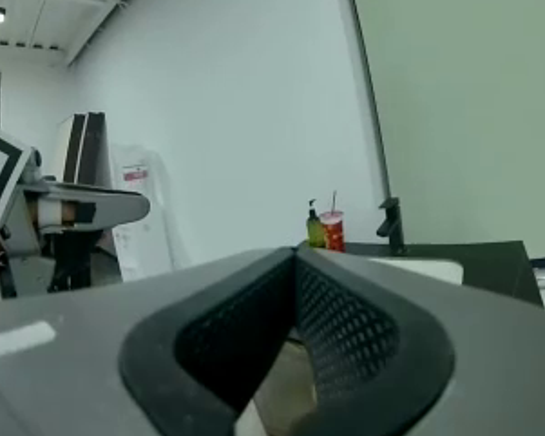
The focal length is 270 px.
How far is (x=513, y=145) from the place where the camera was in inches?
29.05

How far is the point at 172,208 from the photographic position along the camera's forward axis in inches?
74.96

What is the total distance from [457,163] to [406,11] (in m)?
0.644

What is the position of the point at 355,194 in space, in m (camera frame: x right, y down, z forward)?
(0.323, -0.081, 1.043)

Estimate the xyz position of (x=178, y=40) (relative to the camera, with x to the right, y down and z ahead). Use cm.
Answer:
(-63.7, -106.8, 143.1)

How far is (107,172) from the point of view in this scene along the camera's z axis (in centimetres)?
250.0

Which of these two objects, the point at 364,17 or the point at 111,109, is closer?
the point at 364,17

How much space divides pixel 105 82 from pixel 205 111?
1664 millimetres

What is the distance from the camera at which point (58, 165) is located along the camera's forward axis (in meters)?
2.453

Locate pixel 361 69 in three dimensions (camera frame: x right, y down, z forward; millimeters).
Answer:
(352, -568, 918)

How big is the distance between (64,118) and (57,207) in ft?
12.993

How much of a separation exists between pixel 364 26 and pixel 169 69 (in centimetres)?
129.3

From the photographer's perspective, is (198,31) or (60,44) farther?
(60,44)

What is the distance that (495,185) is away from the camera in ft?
2.714

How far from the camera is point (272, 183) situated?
1.281 meters

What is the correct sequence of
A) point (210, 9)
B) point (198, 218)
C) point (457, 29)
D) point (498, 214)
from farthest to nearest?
point (198, 218) > point (210, 9) > point (498, 214) > point (457, 29)

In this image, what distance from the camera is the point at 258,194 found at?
135.9 centimetres

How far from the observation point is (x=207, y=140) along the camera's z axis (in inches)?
58.49

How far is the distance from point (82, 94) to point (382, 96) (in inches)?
136.98

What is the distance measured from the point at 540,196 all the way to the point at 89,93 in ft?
12.511

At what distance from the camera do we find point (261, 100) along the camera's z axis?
117.5 cm

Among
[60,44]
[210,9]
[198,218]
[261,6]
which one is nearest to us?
[261,6]

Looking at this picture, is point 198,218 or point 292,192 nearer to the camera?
point 292,192
